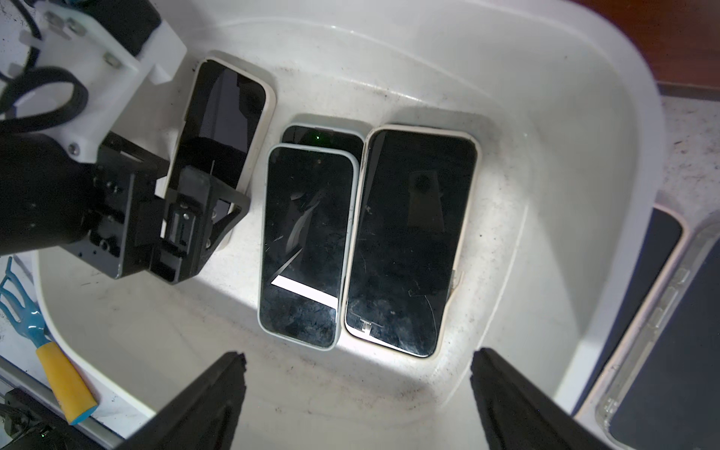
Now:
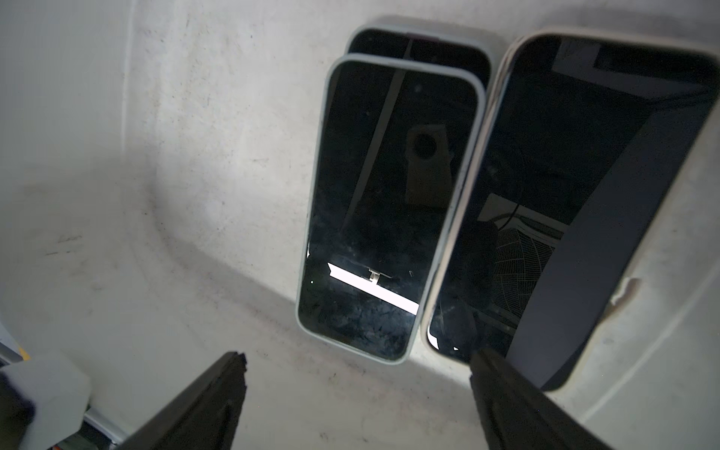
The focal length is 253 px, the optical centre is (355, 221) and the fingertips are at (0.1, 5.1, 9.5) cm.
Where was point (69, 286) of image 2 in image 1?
[97, 307]
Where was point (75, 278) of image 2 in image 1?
[101, 301]
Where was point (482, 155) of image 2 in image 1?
[360, 200]
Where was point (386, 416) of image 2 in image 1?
[329, 396]
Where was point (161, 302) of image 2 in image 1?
[162, 318]
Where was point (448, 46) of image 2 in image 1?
[339, 134]
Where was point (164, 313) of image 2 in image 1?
[164, 326]
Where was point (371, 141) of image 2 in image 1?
[296, 194]
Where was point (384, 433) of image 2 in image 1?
[326, 408]
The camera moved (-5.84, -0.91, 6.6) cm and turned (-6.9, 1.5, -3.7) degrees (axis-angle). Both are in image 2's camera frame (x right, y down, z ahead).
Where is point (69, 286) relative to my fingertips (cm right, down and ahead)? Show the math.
In image 1: (97, 307)
Lens distortion: small, but non-square pixels can throw off triangulation
Depth: about 16.0 cm
Right of the camera: about -18.2 cm
Down from the camera: about 3.9 cm
From the fingertips = (right, down, depth) - fingertips = (-18.2, 3.9, 16.0) - (0.1, 5.1, 9.5) = (-18.3, -1.2, 6.5) cm
Would the fingertips close on that exact spot? no
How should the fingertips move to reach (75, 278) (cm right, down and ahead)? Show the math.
In image 1: (101, 301)
Lens distortion: small, but non-square pixels can throw off triangulation
Depth: about 16.4 cm
Right of the camera: about -18.3 cm
Down from the camera: about 3.4 cm
From the fingertips = (right, down, depth) - fingertips = (-18.3, 3.4, 16.4) - (0.1, 5.1, 9.5) = (-18.4, -1.7, 6.9) cm
Would the fingertips close on that exact spot? no
